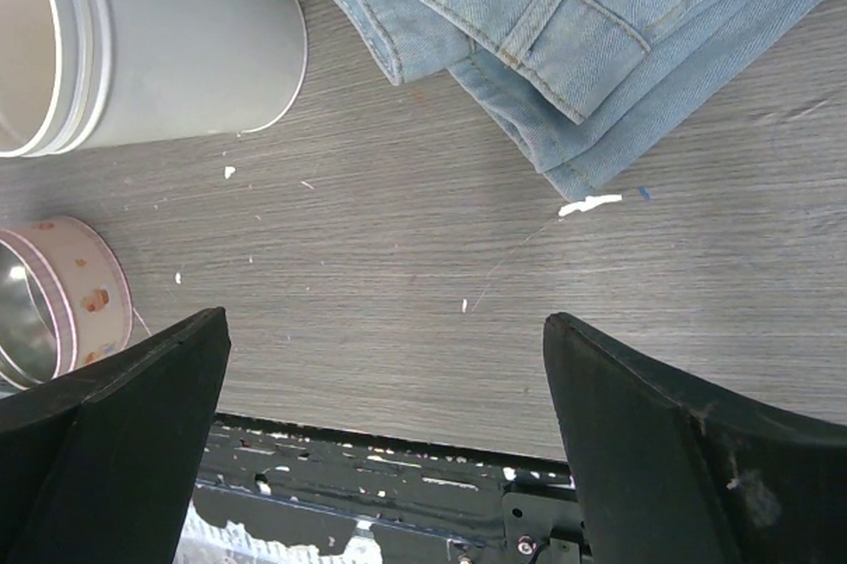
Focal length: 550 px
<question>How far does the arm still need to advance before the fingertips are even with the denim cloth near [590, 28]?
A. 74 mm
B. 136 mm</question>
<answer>B. 136 mm</answer>
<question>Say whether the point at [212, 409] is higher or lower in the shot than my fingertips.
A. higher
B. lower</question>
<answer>B. lower</answer>
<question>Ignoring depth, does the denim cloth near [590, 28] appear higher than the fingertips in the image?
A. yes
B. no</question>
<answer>A. yes</answer>
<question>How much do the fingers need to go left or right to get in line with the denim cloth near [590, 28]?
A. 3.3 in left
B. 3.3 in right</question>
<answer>B. 3.3 in right</answer>
